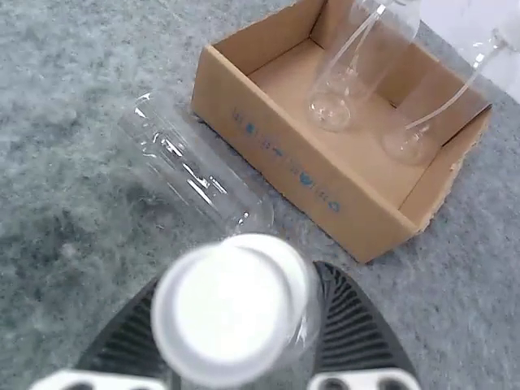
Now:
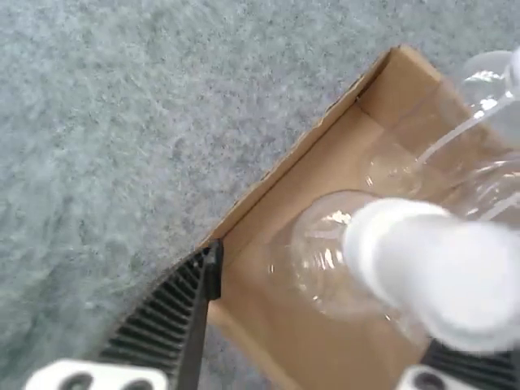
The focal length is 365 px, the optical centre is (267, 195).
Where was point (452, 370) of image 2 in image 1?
on the gripper
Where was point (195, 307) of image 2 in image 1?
on the gripper
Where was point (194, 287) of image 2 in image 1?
on the gripper
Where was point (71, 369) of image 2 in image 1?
on the gripper
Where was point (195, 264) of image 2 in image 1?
on the gripper
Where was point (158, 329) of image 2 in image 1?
on the gripper
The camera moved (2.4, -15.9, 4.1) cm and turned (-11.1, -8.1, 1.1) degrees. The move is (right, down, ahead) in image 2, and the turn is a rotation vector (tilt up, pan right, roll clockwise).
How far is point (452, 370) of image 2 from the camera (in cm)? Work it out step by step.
Same point in image 1: it moves with the camera, so can't triangulate
Estimated depth ≈ 7.8 cm
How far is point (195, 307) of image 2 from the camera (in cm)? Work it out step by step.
Same point in image 1: it moves with the camera, so can't triangulate
Estimated depth ≈ 10.1 cm
